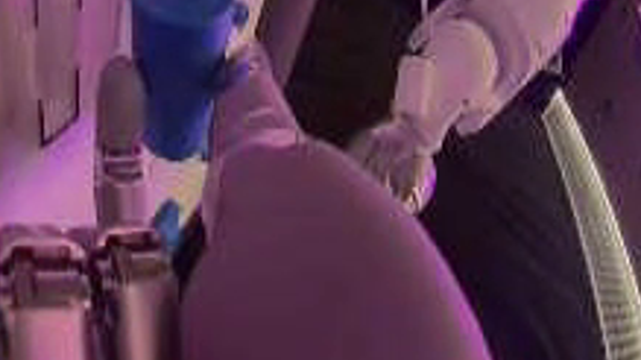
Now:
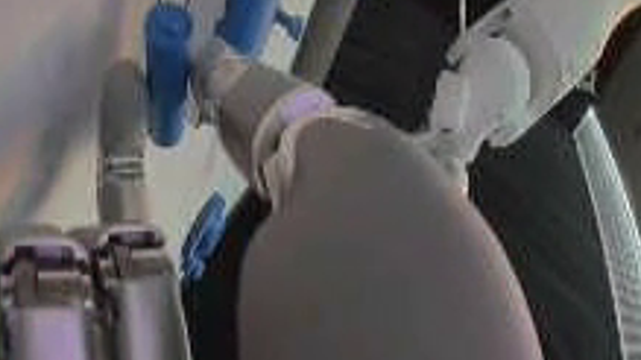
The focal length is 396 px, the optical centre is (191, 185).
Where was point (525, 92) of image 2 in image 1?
[491, 75]
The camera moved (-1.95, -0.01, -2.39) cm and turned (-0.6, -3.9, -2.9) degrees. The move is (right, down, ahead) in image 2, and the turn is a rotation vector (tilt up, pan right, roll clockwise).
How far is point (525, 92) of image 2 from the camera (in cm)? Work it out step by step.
In image 1: (491, 75)
Lens distortion: too large to triangulate
Estimated depth ≈ 31.8 cm
